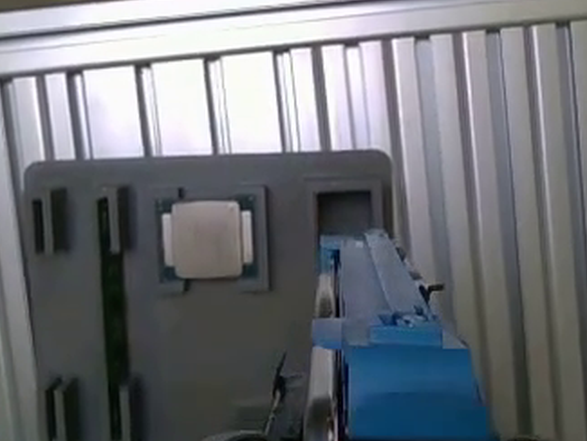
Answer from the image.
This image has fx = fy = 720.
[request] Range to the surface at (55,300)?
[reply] 40.8 centimeters
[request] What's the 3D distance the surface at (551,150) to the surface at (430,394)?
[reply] 33.1 centimeters
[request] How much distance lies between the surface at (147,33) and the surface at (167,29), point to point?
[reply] 1.2 centimeters
